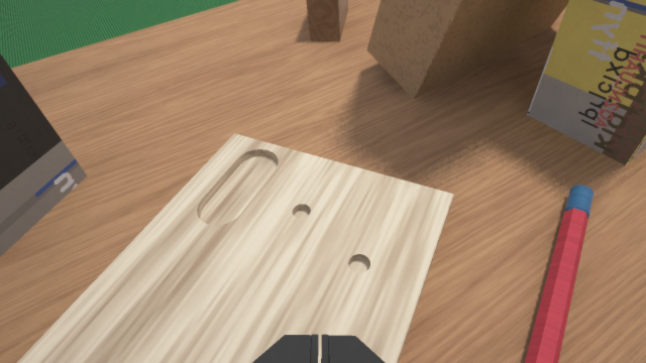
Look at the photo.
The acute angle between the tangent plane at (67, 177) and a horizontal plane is 90 deg.
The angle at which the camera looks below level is 46 deg.
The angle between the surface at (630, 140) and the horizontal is 90 deg.
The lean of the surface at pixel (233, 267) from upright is 90 deg.
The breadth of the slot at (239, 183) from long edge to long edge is 2 cm.
